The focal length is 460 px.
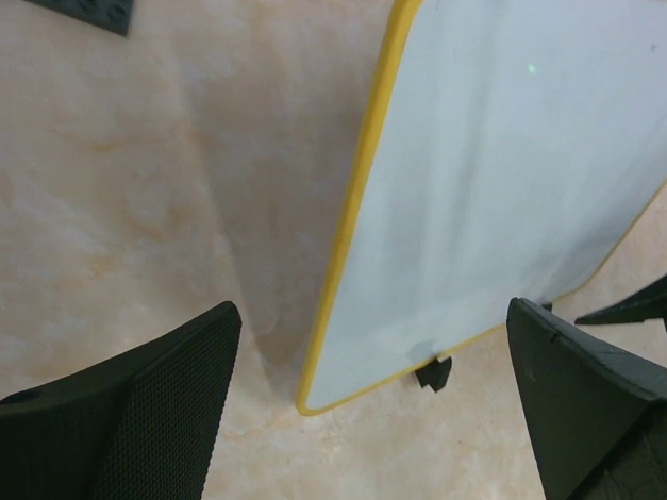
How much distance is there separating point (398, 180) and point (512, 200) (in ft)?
0.33

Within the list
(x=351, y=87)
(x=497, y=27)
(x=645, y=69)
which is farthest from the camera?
(x=351, y=87)

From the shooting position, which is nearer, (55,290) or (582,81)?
(582,81)

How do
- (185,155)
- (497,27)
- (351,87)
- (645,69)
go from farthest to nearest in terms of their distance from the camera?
(351,87) → (185,155) → (645,69) → (497,27)

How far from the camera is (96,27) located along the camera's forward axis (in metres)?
0.30

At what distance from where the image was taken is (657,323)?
1.964 feet

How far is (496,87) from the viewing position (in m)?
0.18

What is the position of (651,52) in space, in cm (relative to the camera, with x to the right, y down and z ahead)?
(16.8, -10.4, 22.7)

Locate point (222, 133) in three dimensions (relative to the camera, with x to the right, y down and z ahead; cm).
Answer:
(-7.7, -8.2, 33.3)

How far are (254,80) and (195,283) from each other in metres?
0.16

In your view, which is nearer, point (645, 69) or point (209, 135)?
point (645, 69)

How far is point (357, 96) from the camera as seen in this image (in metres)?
0.39

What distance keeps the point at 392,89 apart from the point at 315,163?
0.21 metres

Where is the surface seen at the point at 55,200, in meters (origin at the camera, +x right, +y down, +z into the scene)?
(-0.160, -0.029, 0.279)

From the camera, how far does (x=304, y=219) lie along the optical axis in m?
0.35

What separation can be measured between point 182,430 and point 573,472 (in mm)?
87

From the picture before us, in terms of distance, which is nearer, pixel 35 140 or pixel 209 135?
pixel 35 140

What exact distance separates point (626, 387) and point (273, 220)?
287mm

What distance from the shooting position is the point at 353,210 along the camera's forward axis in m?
0.19

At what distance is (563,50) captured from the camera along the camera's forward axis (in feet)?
0.62

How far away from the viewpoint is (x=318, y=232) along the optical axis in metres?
0.36

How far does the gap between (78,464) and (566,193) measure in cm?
30.0

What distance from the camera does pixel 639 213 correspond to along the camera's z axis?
0.41 meters
